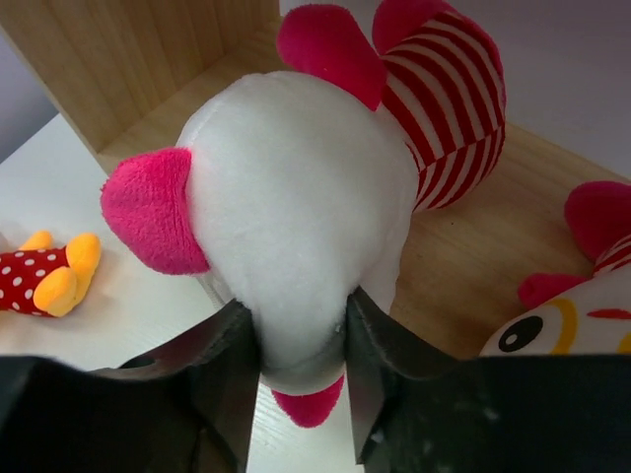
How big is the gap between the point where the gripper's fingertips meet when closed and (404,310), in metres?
0.084

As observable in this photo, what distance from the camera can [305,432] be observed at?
1.225 ft

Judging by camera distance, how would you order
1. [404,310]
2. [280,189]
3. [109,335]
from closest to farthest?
[280,189], [404,310], [109,335]

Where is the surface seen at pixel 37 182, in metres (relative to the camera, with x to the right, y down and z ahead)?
(-0.372, -0.075, 0.513)

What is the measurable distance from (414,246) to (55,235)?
45.1 centimetres

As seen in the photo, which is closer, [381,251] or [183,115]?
[381,251]

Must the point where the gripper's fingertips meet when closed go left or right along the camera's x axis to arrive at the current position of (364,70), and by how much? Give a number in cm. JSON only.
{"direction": "right", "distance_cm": 2.2}

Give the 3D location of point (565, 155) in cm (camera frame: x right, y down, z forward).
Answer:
(17.1, -5.8, 26.6)

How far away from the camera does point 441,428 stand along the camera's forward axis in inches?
1.74

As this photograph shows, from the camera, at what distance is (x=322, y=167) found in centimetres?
12.0

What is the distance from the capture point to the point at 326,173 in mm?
120

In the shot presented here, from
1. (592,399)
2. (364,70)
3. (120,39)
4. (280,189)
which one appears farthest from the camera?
(120,39)

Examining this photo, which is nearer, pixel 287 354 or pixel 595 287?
pixel 287 354

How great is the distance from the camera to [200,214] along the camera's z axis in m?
0.116

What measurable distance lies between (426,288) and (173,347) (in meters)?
0.162

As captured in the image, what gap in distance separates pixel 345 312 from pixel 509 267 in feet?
0.481

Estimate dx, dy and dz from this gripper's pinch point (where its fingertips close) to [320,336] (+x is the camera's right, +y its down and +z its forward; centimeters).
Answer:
(0.6, 1.0, -3.1)

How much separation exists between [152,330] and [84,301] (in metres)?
0.090

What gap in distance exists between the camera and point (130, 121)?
0.887ft

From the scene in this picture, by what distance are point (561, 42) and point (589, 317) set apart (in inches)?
10.90

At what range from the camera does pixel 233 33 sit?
0.993 ft

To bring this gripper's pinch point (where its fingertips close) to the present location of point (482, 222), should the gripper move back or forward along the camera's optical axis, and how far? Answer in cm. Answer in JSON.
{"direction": "forward", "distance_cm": 9.0}

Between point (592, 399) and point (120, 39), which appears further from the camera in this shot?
point (120, 39)

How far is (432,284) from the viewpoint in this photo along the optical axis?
0.219m

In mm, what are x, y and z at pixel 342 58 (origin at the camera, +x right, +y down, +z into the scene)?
(9, -64, 137)

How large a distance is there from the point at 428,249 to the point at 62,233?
453mm

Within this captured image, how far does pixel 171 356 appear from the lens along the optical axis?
0.079 meters
